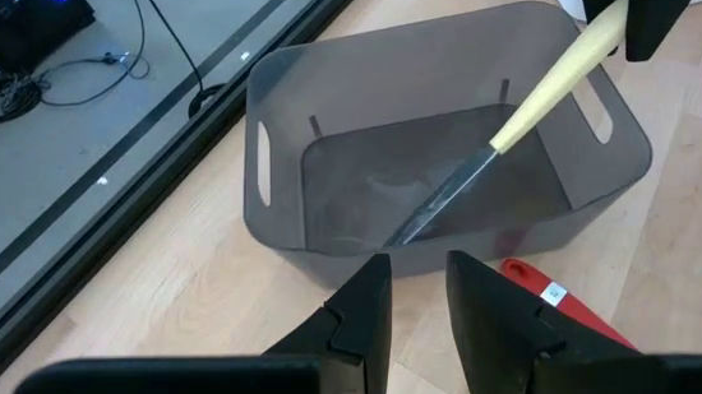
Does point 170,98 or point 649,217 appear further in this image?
point 170,98

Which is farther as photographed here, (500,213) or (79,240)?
(79,240)

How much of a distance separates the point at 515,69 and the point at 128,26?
2.159 m

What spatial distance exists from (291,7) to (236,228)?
1.795m

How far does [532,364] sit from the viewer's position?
5.7 cm

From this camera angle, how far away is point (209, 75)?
67.05 inches

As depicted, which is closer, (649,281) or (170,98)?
(649,281)

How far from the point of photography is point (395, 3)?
39.2 centimetres

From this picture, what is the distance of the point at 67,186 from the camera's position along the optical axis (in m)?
1.515

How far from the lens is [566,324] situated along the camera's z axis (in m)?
0.064

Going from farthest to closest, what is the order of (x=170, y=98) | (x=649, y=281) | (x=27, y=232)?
(x=170, y=98) > (x=27, y=232) > (x=649, y=281)

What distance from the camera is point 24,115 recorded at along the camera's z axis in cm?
175.0

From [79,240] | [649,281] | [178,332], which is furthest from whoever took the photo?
[79,240]

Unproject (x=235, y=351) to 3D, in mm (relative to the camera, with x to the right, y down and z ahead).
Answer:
(-68, 92, 250)

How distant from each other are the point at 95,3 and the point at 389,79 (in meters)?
2.413

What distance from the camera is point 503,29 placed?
0.257 m

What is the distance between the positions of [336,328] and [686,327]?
238mm

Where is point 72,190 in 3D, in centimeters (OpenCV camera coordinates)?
(-97.5, -2.3, 150.1)

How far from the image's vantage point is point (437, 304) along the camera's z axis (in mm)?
242

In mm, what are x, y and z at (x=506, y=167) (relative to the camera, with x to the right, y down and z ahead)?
(109, -21, 284)

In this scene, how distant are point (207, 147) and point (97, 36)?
2.062m

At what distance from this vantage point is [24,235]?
143.4cm

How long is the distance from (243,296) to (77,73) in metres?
2.016
